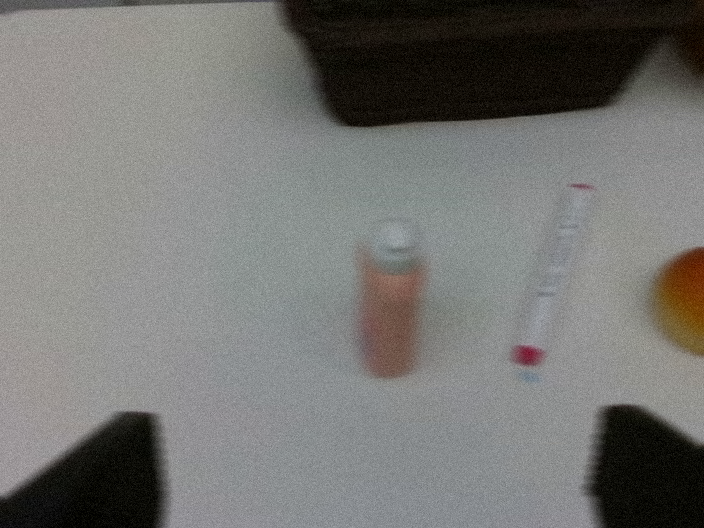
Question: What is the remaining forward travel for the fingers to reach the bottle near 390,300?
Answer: 0.164 m

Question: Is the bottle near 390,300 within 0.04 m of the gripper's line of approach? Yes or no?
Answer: no

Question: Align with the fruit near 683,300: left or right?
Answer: right

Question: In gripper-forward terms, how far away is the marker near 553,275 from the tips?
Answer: 0.260 m

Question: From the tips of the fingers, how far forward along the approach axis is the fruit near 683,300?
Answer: 0.216 m

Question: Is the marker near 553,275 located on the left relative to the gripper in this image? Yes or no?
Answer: no

